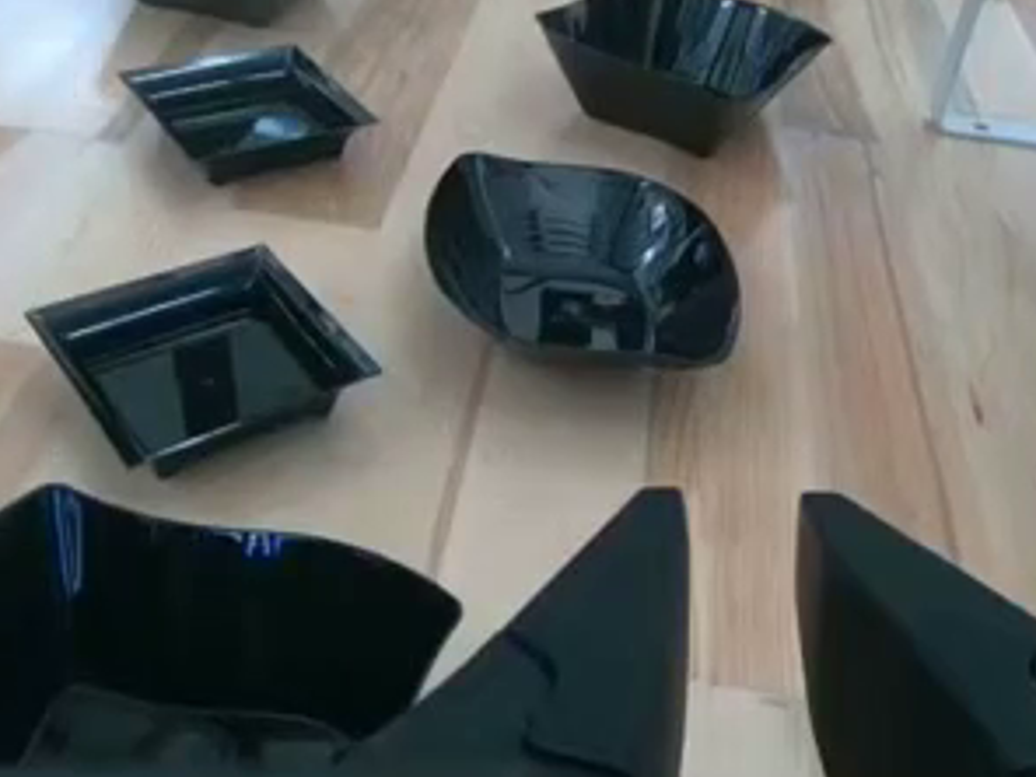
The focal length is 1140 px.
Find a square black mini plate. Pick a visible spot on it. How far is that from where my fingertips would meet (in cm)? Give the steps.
Where the fingertips would meet: at (746, 538), depth ≈ 10.9 cm
Square black mini plate: at (257, 113), depth ≈ 37.9 cm
Ahead = object depth - fingertip depth = 37.9 - 10.9 = 27.0 cm
Right of the fingertips ≈ -13.6 cm
Down from the fingertips ≈ -9.5 cm
Straight-line distance = sqrt(ahead^2 + right^2 + down^2) = sqrt(27.0^2 + (-13.6)^2 + (-9.5)^2) = 31.7 cm
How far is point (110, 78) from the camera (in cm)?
39.3
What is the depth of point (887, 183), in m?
0.423
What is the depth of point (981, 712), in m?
0.065
